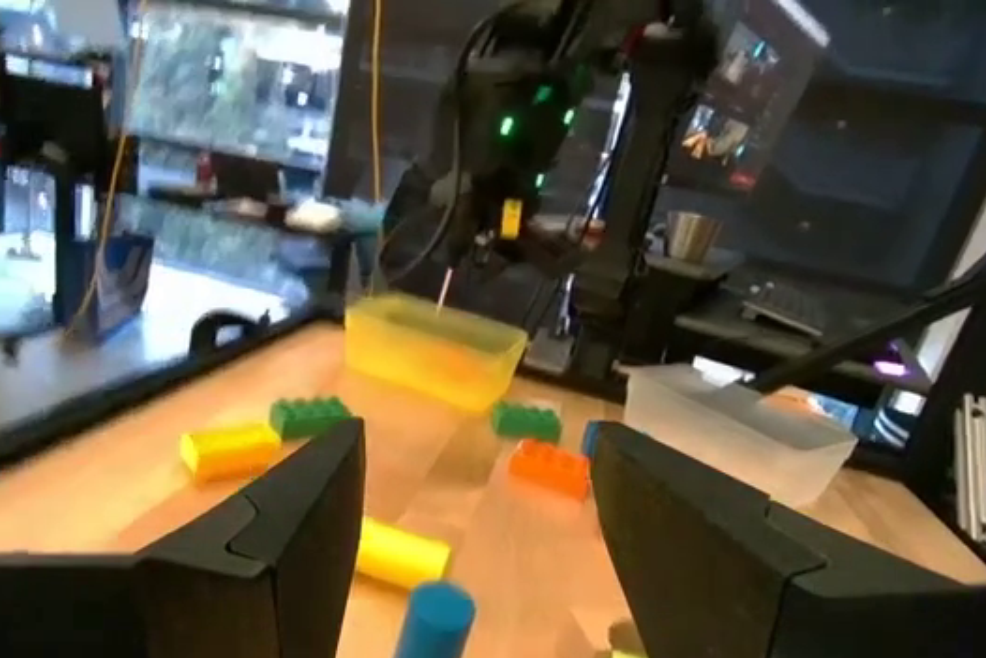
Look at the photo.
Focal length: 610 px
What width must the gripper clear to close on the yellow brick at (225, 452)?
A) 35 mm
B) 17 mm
A
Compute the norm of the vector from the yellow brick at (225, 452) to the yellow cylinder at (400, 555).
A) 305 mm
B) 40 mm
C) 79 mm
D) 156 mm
D
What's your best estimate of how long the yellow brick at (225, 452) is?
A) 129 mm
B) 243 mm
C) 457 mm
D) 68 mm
D
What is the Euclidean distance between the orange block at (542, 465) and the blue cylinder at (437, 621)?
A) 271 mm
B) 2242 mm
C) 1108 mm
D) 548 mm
A
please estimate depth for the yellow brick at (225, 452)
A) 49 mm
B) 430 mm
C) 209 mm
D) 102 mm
B
